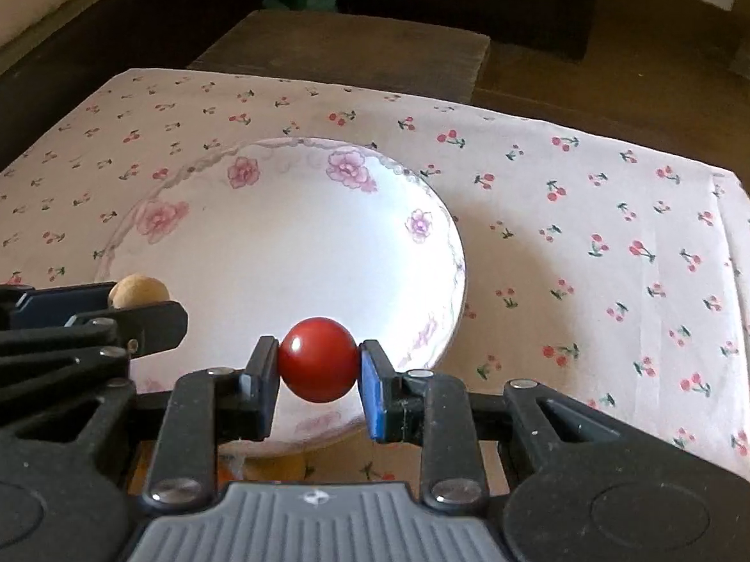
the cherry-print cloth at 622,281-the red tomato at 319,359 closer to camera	red tomato
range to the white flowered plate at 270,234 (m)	0.271
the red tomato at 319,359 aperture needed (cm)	2.4
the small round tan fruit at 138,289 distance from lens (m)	0.179
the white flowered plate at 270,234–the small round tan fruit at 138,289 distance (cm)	10.5
